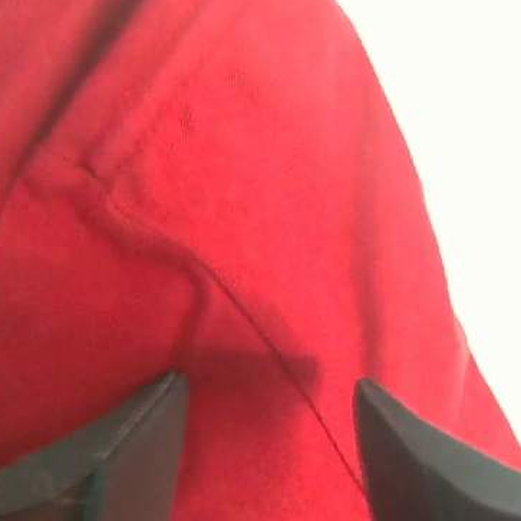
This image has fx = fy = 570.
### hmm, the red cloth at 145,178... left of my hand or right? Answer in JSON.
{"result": "left"}

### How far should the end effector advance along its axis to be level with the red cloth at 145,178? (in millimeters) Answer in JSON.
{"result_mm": 33}

